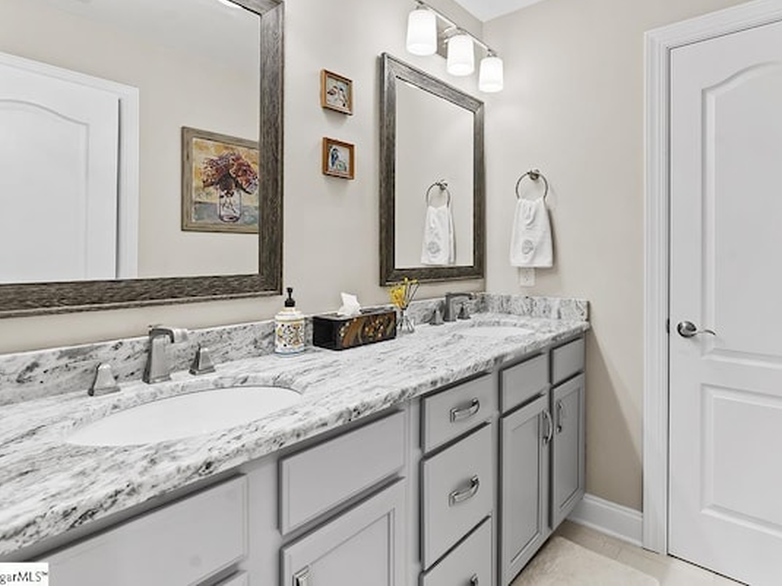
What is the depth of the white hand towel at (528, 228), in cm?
224.8
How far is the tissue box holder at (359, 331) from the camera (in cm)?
158.0
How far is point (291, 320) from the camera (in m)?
1.460
